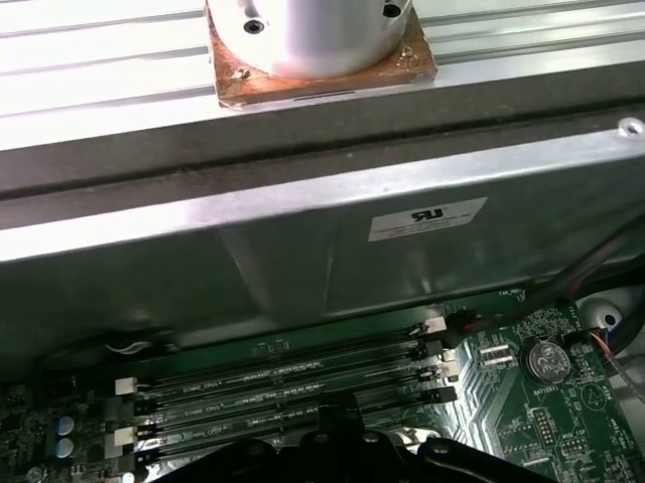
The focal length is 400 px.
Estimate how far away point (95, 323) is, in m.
0.139
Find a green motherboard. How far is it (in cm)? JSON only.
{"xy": [520, 392], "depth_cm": 19.2}
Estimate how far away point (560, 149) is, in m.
0.066
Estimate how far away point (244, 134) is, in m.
0.063
